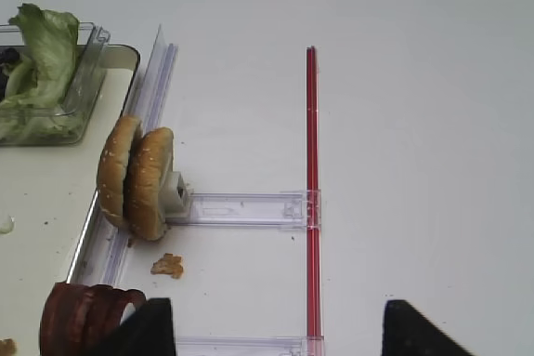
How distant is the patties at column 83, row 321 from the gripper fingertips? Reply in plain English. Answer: Straight-line range from the fingertips to the patties at column 83, row 321: 19cm.
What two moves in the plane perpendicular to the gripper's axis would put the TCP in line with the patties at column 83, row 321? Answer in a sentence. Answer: In the tool frame, pointing the fingers straight at the patties at column 83, row 321 calls for a shift of 11cm left and 8cm down.
